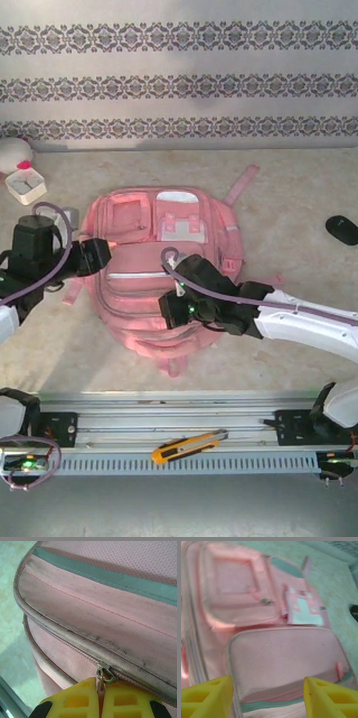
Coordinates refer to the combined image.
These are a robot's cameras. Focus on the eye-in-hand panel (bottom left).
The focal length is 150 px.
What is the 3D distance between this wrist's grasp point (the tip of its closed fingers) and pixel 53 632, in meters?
0.047

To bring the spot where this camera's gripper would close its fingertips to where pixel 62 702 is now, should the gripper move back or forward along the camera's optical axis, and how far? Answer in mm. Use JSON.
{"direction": "back", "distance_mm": 28}

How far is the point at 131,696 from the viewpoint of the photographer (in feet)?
0.223

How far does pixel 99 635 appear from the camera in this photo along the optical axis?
87mm

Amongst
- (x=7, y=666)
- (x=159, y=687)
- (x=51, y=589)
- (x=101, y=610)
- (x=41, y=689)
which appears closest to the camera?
(x=159, y=687)

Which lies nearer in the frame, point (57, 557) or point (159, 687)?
point (159, 687)

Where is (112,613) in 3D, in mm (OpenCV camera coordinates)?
(16, -11, 96)

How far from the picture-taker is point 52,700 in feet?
0.215

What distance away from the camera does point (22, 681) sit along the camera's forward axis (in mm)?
274

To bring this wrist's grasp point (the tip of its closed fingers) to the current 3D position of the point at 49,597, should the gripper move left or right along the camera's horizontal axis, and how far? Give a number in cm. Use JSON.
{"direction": "left", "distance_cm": 3.8}

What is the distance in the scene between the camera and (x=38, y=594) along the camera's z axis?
123 millimetres

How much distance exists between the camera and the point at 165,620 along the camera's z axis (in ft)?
0.249

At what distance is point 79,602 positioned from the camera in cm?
11.0

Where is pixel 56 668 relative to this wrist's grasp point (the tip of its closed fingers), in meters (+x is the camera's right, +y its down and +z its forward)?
(-0.033, -0.003, 0.030)

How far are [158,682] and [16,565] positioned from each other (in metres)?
0.401

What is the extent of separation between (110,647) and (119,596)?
0.112 ft

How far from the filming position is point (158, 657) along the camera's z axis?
0.070 m

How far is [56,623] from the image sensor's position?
0.337 feet

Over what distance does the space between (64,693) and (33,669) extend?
0.713ft

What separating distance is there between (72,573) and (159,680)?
0.096 meters

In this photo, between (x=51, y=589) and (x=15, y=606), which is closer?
(x=51, y=589)

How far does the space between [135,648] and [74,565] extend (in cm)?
8.2

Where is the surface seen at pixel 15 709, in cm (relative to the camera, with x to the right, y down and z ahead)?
(-13.3, 14.7, 27.1)

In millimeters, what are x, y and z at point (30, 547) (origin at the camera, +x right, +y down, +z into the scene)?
(-136, -193, 350)

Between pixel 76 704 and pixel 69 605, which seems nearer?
pixel 76 704

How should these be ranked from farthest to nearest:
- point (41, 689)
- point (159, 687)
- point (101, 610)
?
point (41, 689) > point (101, 610) > point (159, 687)

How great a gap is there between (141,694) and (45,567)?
12.3 centimetres
